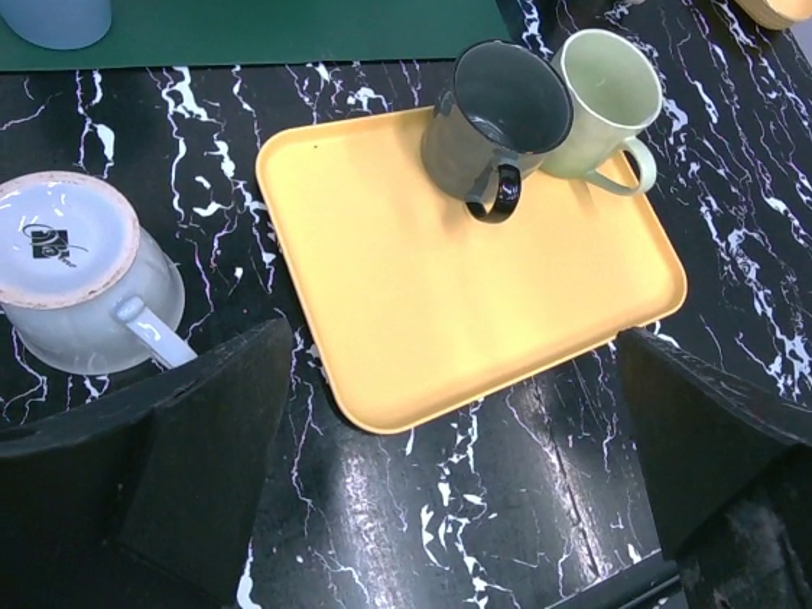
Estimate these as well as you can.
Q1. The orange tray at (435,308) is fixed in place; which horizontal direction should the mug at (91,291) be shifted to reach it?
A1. right

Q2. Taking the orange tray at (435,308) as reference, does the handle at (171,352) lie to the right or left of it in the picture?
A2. left

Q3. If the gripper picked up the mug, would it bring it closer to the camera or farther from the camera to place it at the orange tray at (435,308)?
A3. farther

